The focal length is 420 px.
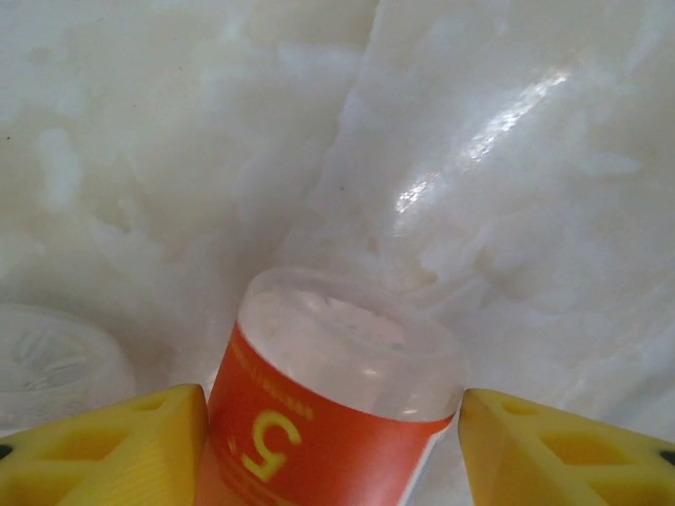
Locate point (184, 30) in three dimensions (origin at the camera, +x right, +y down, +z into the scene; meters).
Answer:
(-0.045, -0.070, 0.126)

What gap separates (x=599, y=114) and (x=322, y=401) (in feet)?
0.39

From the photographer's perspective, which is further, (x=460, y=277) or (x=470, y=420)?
(x=460, y=277)

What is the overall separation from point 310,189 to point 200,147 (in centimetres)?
3.7

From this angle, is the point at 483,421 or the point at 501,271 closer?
the point at 483,421

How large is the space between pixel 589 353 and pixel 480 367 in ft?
0.12

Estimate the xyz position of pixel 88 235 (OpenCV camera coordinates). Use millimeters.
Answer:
(-81, -7, 138)

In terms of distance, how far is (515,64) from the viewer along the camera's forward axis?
0.12 meters

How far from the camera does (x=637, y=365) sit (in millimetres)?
135

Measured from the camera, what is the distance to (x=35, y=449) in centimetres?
6.4

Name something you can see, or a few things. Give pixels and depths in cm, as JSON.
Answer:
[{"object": "counter", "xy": [507, 157], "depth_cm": 12.7}, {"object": "orange-labelled bottle", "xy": [316, 358], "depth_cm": 8.0}]

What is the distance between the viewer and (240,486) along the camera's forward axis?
81 millimetres

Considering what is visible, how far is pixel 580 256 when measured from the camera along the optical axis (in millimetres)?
131

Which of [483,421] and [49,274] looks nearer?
[483,421]

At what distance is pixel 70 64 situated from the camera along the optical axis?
0.425 feet

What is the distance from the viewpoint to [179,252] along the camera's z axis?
137 mm

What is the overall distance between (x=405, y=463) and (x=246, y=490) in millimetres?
31

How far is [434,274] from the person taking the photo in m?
0.13
